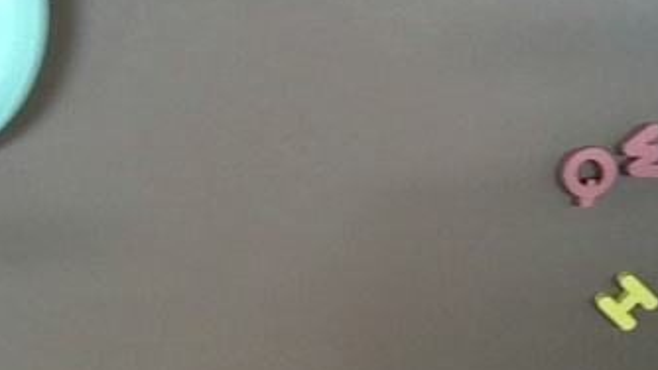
If a marble started at the pink Q-shaped letter located at 580,185 and rolled straight toward the right edge of the photo, would it cross the photo's centre line?
[a] no [b] yes
a
Does moving the pink Q-shaped letter located at 580,185 to the image centre require increasing its x-coordinate?
[a] no [b] yes
a
